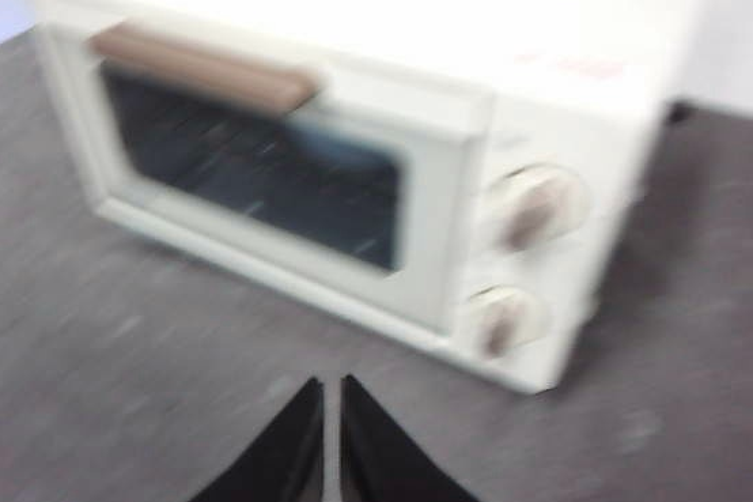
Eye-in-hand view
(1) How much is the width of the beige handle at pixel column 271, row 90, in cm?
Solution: about 2.1cm
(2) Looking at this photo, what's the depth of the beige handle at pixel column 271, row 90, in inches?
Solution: about 11.1in
